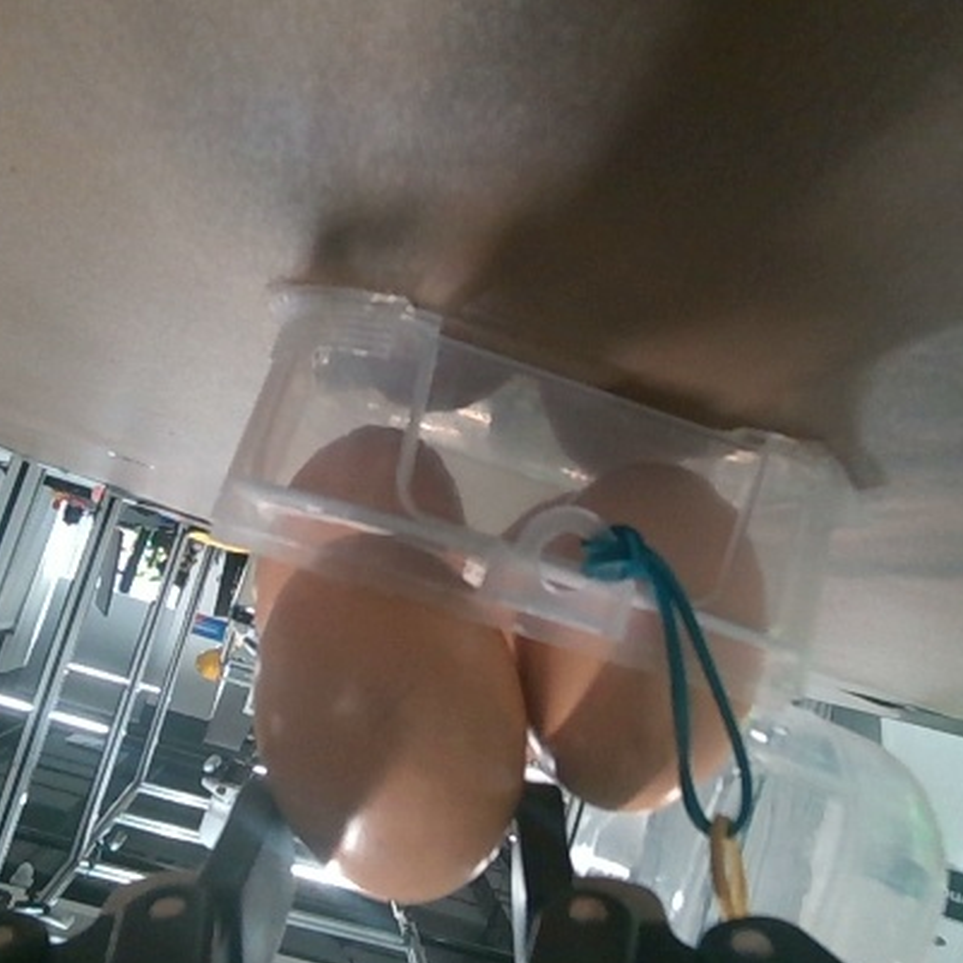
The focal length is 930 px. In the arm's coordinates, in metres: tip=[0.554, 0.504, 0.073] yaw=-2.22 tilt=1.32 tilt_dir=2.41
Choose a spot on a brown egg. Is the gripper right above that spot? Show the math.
Brown egg: pixel (392, 724)
Going straight down, the gripper lands at: (533, 414)
Gap right in the picture ≈ -0.007 m
Gap up in the picture ≈ 0.030 m, ignoring height (the point only appears below the landing spot because of the viewpoint)
Picture right, in the arm's axes = (cos(yaw), sin(yaw)) = (cos(-2.22), sin(-2.22)) = (-0.605, -0.797)
Picture up, in the arm's axes = (-sin(yaw), cos(yaw)) = (0.797, -0.605)
Move = gap right × picture right + gap up × picture up = -0.007 × (-0.605, -0.797) + 0.030 × (0.797, -0.605) = (0.028, -0.013) m
Goal = tip + move = (0.554, 0.504) + (0.028, -0.013) = (0.582, 0.491) m
Length of the move = √(0.028² + (-0.013)²) = 0.031 m
Lined up (within 0.02 m)? 0.031 ≥ 0.02, so no
